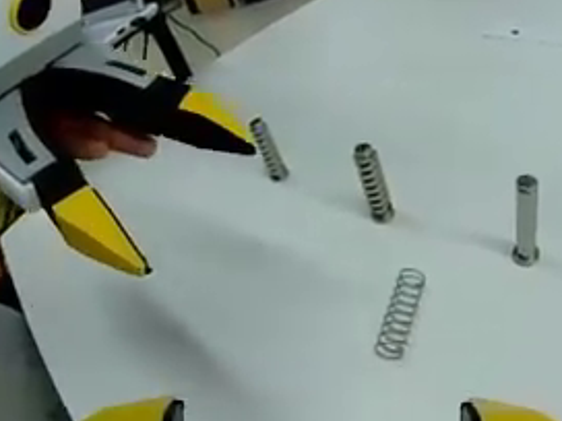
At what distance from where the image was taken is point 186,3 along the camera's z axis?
5.040 meters

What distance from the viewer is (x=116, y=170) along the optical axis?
0.542 metres

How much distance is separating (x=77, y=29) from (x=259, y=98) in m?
0.335

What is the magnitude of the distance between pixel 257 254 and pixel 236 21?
447.2 centimetres

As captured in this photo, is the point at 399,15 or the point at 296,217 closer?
the point at 296,217

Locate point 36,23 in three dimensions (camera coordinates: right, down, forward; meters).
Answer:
(-0.126, -0.095, 0.183)

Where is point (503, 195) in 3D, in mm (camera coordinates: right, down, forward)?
(150, -11, 270)

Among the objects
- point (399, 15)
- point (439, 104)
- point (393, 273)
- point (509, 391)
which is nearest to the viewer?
point (509, 391)

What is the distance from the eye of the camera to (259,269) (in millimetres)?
307

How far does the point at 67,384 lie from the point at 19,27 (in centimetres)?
25.2

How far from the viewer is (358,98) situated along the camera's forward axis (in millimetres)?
444

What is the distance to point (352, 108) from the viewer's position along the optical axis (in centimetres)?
43.2

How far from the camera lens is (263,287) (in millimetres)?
292

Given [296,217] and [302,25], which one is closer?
[296,217]

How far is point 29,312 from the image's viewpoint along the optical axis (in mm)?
382

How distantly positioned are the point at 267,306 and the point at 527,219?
167 millimetres

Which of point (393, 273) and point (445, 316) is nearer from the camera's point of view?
point (445, 316)

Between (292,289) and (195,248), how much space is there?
0.354 feet

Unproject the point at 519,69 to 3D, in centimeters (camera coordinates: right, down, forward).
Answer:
(23.9, -14.6, 38.0)

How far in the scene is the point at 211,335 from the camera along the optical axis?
0.908 feet

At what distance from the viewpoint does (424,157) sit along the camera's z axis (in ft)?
1.086

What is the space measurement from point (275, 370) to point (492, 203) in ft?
0.579

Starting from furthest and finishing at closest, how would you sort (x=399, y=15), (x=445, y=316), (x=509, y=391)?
(x=399, y=15) → (x=445, y=316) → (x=509, y=391)
